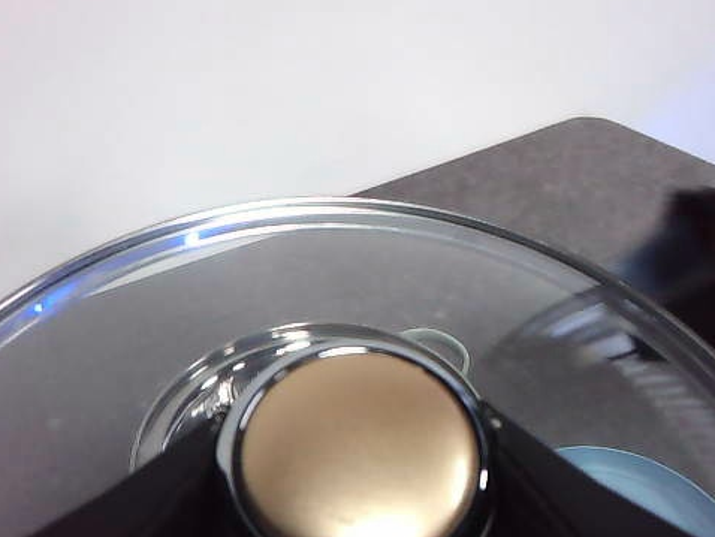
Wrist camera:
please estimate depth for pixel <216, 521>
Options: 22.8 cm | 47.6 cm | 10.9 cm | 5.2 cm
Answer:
10.9 cm
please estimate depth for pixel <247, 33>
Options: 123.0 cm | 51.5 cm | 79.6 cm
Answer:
79.6 cm
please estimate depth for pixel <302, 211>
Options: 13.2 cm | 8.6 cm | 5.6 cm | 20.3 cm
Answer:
20.3 cm
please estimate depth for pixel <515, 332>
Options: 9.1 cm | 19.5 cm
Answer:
19.5 cm
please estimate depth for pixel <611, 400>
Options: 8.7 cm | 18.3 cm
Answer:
18.3 cm
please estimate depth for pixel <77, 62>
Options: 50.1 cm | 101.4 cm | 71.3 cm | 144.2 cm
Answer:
71.3 cm
